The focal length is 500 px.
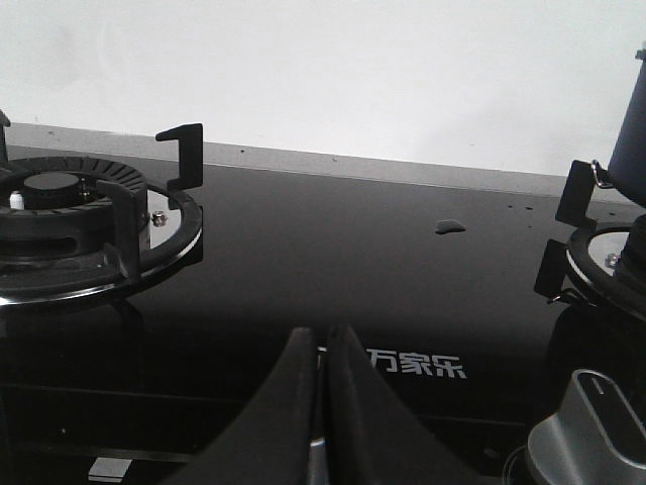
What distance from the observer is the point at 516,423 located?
20.8 cm

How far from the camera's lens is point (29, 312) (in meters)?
0.25

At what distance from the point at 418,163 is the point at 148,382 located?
0.42m

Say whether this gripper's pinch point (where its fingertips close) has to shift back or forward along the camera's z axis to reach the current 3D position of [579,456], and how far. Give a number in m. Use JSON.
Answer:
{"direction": "forward", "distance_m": 0.044}

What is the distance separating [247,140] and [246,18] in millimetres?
125

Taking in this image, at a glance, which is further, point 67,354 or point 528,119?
point 528,119

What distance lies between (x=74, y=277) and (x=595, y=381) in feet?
0.79

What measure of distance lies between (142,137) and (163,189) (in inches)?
7.74

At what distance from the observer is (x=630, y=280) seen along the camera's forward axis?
31.2cm

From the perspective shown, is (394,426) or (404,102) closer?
(394,426)

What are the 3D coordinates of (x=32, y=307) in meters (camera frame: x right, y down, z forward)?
(-0.145, 0.042, 0.250)

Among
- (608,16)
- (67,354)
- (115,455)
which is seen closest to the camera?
(115,455)

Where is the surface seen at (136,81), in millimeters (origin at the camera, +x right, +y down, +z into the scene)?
(-198, -149, 531)

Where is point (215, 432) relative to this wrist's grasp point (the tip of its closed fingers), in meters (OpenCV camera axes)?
(-0.041, 0.047, 0.075)

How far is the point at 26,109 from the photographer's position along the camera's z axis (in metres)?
0.54

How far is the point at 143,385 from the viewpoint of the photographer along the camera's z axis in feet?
0.69

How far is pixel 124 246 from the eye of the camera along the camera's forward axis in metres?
0.25

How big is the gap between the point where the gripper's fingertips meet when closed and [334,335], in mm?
12

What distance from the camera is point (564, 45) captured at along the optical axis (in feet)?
1.71

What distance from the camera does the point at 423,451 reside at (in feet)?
0.22

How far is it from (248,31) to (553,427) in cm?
45.7

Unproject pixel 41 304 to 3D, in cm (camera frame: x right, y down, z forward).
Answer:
(-14.1, 4.1, 25.1)

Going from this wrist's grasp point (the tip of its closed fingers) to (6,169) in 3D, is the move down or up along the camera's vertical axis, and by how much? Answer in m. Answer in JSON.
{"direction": "up", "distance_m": 0.067}

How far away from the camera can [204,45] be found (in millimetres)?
517

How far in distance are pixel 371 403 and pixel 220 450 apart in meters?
0.03

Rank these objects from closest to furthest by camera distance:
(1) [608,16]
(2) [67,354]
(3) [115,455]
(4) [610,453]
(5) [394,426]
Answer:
(5) [394,426] → (4) [610,453] → (3) [115,455] → (2) [67,354] → (1) [608,16]

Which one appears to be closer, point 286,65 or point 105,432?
point 105,432
